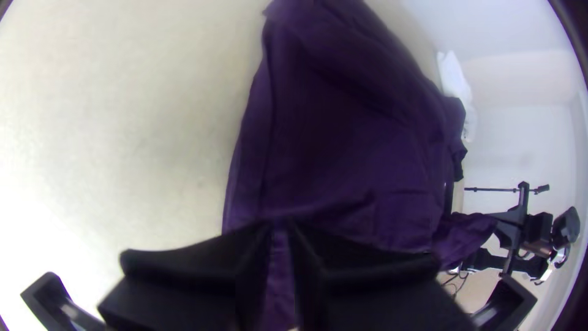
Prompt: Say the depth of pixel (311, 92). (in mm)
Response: approximately 143 mm

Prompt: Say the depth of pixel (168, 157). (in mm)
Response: approximately 103 mm

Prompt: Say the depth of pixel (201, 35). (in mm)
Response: approximately 111 mm

